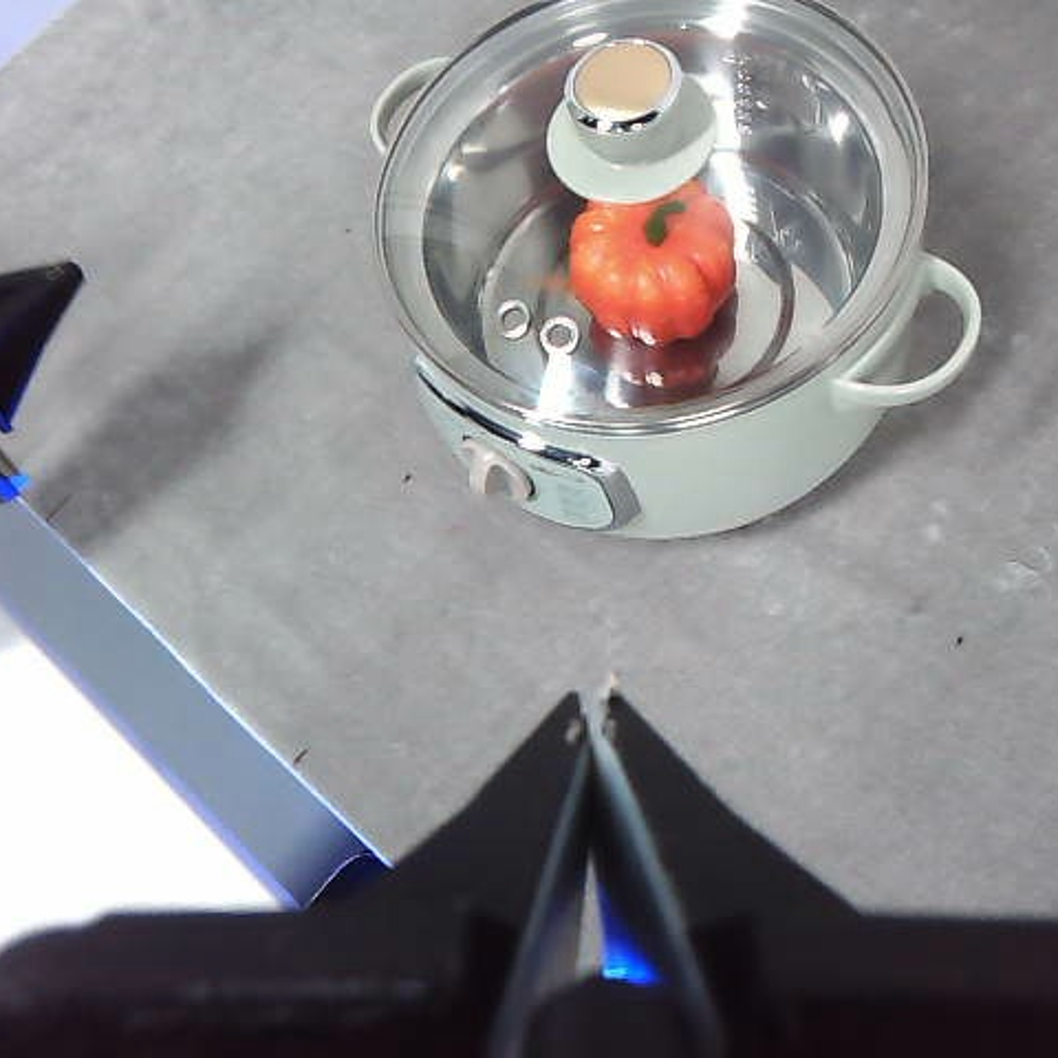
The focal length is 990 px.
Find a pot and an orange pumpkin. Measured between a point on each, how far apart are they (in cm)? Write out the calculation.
Pot: pixel (754, 477), depth: about 43.9 cm
Orange pumpkin: pixel (651, 265), depth: about 45.8 cm
Gap across the image: about 10.8 cm
Depth gap = 45.8 - 43.9 = 1.9 cm
Straight-line distance = sqrt(gap across the image^2 + depth gap^2) = sqrt(10.8^2 + 1.9^2) = 11.0 cm
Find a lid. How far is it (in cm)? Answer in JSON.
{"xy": [642, 223], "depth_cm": 45.6}
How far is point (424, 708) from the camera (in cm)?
50.3
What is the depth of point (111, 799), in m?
0.50
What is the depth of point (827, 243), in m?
0.51
